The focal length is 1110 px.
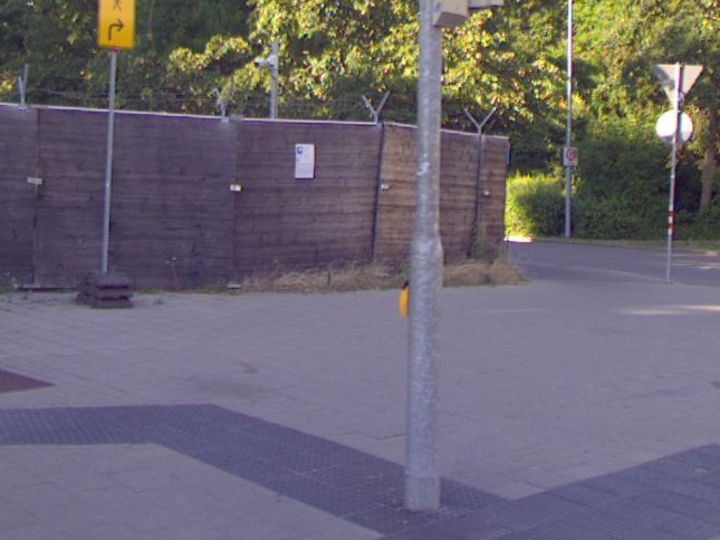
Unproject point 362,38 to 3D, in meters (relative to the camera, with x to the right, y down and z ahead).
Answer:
(0.01, -3.68, 18.19)

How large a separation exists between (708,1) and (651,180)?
5760 millimetres

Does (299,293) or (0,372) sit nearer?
(0,372)

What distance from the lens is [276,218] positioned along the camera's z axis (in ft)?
46.8

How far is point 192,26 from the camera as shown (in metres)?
26.3

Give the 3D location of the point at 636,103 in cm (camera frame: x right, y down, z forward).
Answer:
(881, -520, 3637)

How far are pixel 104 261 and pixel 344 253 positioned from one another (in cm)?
359

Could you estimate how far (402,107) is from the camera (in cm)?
1757

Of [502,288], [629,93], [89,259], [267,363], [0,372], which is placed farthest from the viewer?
[629,93]

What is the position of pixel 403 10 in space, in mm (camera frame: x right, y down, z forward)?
(795, -4702, 20715)

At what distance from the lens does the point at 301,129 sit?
14348 mm

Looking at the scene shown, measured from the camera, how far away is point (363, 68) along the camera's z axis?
17.7 m

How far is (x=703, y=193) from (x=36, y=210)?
94.9ft

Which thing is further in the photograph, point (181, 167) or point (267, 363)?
point (181, 167)

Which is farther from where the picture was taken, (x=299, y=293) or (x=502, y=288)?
(x=502, y=288)

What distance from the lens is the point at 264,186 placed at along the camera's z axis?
14.1 m

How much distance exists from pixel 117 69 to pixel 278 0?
12.5 feet

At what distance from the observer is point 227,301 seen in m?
12.4

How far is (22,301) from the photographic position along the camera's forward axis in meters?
11.5

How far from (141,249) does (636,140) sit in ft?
83.2

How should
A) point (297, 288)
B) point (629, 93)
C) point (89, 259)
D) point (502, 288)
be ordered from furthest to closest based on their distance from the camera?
point (629, 93)
point (502, 288)
point (297, 288)
point (89, 259)

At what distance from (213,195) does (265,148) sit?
37.3 inches

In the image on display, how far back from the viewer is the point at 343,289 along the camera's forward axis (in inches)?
552
